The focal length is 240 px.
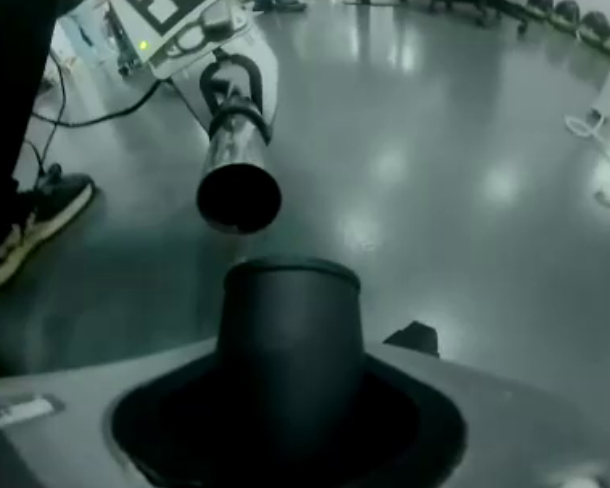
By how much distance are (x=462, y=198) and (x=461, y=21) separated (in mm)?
1595

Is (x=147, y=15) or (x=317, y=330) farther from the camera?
(x=147, y=15)

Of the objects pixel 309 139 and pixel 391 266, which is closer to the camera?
pixel 391 266

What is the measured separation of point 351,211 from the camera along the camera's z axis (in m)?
0.306

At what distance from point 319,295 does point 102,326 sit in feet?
1.026

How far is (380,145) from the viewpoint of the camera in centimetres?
36.9

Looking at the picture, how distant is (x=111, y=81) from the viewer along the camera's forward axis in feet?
2.847

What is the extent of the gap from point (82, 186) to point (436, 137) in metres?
0.666

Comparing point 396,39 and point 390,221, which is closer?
point 390,221

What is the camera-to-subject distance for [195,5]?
126 mm

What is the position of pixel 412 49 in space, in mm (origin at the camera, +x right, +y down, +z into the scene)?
(387, -658, 640)

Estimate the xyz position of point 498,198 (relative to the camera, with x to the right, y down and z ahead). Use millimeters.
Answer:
(280, -57, 296)

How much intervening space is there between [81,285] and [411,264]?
0.444 m

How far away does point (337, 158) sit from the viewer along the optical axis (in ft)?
1.181

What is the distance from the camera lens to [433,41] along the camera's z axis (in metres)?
0.704

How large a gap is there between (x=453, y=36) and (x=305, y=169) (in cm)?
112.2

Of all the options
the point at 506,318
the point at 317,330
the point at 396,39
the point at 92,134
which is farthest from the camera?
the point at 396,39

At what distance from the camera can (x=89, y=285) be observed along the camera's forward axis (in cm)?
27.5

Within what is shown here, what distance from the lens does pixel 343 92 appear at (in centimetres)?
47.9

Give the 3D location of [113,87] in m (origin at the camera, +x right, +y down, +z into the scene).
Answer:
(-0.898, -0.705, 0.791)

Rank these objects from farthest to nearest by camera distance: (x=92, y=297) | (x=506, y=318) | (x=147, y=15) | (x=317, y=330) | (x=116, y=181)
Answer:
(x=116, y=181) > (x=92, y=297) > (x=506, y=318) > (x=147, y=15) > (x=317, y=330)

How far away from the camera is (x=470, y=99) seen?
1.444ft

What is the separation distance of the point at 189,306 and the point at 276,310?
0.213 meters
